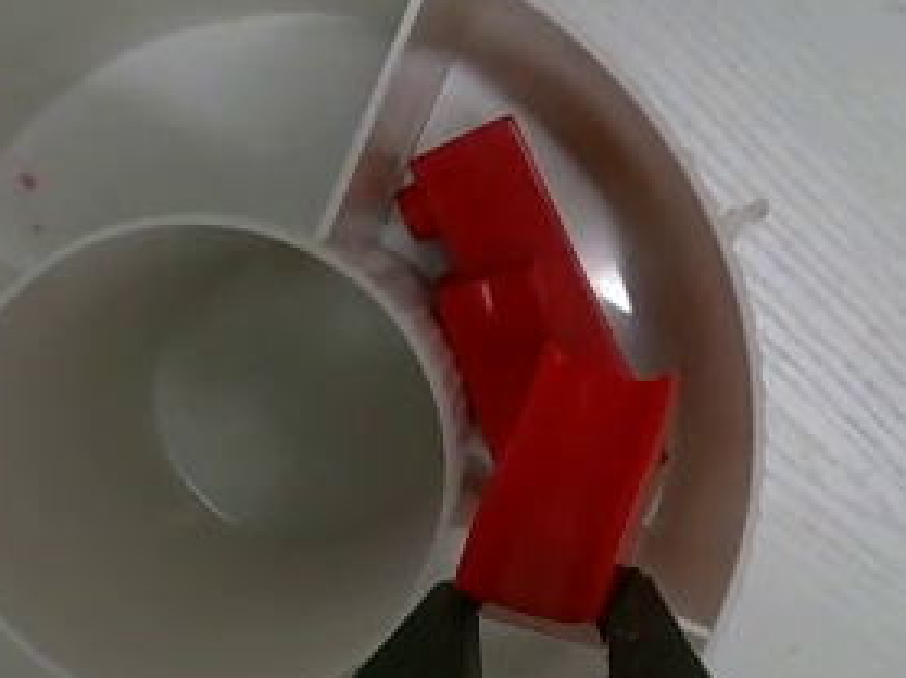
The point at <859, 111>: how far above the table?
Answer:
0.0 cm
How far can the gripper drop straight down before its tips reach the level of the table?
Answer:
13.1 cm
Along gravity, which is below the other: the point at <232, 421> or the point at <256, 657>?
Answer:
The point at <232, 421>
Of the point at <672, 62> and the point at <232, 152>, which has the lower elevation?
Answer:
The point at <672, 62>
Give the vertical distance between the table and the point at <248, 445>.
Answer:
1.9 cm
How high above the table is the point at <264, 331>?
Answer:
2.0 cm
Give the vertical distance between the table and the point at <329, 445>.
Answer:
2.0 cm
